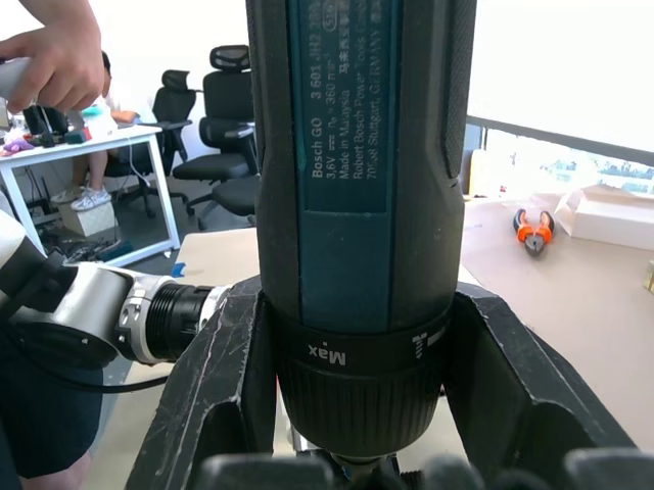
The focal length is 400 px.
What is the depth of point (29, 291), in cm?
26.8
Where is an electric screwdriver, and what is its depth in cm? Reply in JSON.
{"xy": [362, 106], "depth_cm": 5.8}
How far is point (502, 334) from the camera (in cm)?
6.5
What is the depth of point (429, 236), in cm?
6.4
